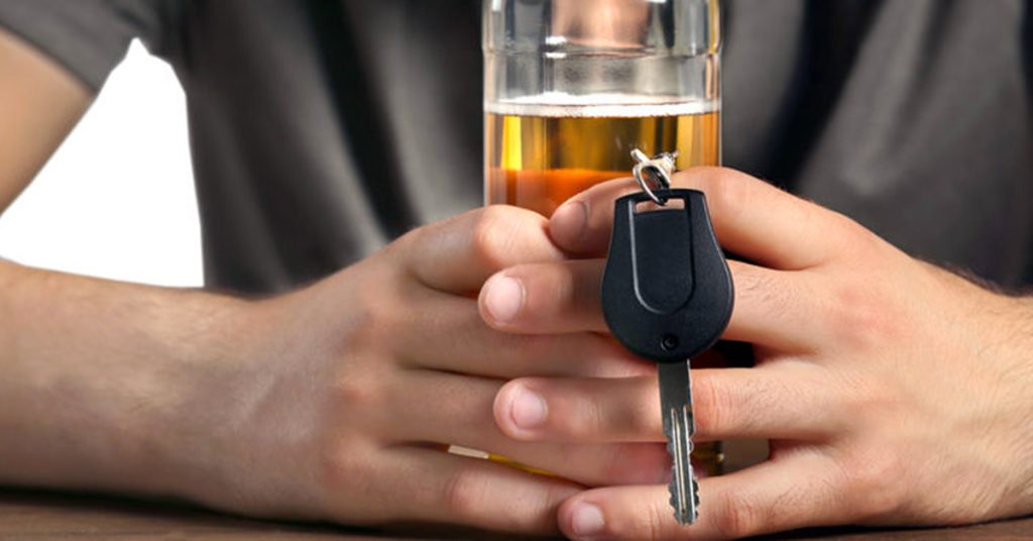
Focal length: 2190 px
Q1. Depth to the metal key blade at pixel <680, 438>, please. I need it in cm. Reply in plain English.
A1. Roughly 56.3 centimetres.

